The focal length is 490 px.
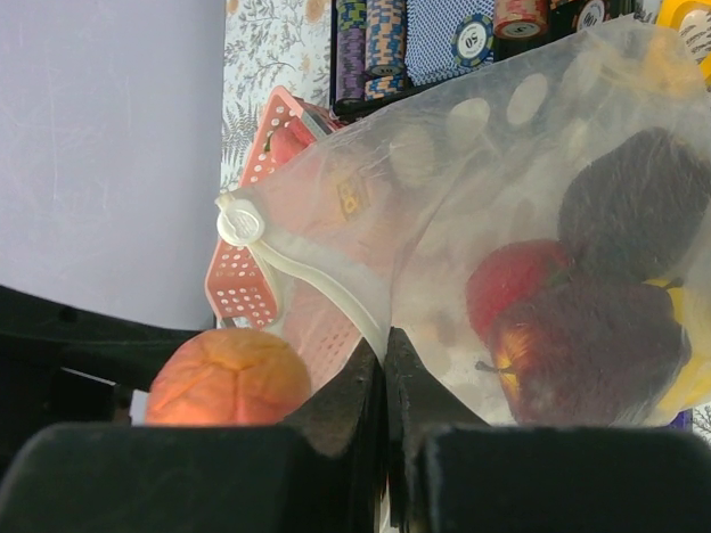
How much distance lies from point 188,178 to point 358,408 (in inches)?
33.35

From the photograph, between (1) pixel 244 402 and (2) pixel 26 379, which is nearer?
(1) pixel 244 402

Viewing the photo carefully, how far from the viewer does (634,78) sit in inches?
9.85

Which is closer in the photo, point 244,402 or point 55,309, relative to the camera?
point 244,402

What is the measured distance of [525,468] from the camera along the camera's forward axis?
0.103ft

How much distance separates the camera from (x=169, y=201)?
0.85 m

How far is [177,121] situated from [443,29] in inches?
22.23

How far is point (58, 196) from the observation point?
74.9cm

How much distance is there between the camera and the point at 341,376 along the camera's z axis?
0.10 metres

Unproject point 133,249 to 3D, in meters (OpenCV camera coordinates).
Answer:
(-0.359, -0.027, 0.826)

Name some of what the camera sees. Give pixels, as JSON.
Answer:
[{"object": "red fruit", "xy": [511, 285]}, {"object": "zipper strip", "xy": [327, 287]}, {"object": "bag", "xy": [539, 199]}]

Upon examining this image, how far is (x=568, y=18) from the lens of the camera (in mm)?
337

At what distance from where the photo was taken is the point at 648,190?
0.23 m

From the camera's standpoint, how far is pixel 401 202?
0.588 feet

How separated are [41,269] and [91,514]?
84.3cm

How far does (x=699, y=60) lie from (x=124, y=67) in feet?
2.52

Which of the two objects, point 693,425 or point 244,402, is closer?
point 244,402

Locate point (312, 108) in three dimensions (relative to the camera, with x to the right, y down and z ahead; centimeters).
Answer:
(-4.2, -15.8, 49.8)
